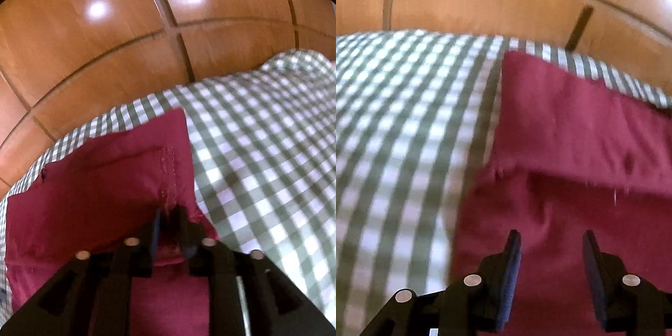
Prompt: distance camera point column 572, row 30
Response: About 34.2 centimetres

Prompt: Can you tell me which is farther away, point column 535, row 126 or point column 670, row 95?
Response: Point column 670, row 95

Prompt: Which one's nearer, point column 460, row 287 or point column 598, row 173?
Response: Point column 460, row 287

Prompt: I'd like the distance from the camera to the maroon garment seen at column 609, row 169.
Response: About 21.2 centimetres

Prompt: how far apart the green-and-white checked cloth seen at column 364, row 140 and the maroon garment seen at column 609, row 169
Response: About 24.1 centimetres

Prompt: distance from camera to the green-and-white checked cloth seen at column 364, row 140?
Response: About 19.3 centimetres

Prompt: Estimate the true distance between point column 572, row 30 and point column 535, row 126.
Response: About 25.3 centimetres

